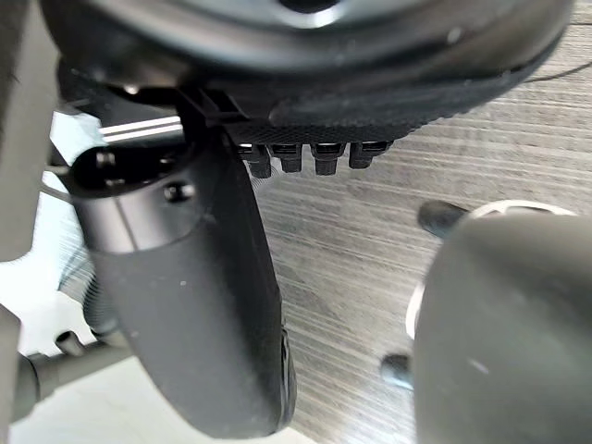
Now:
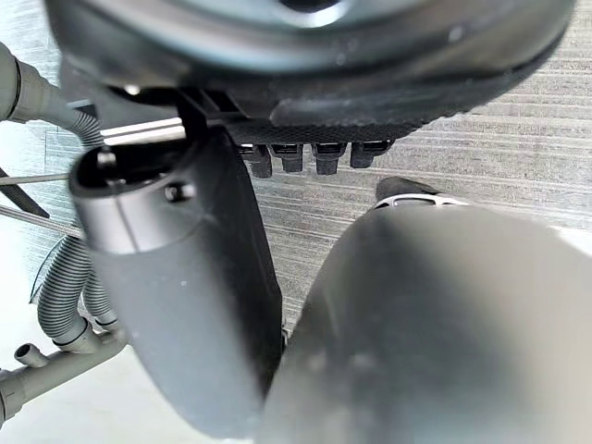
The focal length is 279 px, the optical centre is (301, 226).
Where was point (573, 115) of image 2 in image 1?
out of view
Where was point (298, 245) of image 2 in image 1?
[325, 260]
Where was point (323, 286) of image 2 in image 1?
[445, 308]
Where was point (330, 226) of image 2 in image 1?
[361, 243]
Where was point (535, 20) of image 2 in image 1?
on the gripper
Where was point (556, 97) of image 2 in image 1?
out of view
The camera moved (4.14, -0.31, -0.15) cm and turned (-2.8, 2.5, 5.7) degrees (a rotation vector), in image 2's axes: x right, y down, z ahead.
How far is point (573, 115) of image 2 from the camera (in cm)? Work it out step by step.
In image 1: out of view, so can't triangulate
Depth by eye ≈ 46.4 cm
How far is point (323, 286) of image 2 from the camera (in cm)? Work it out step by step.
In image 1: (445, 308)
Lens distortion: small
Without the rotation = (445, 308) rotated by (2.8, -2.5, -5.7) degrees = (435, 278)
Parallax in x = 435 - 323 = 112 px
Pixels from centre = 435 - 301 = 134 px
Depth = (focal length · move right - pixels from centre · move ahead) / parallax = (279 · 4.14 - 134 · (-0.15)) / 112 = (1155.06 - (-20.1)) / 112 = 1175.16 / 112 = 10.5 cm
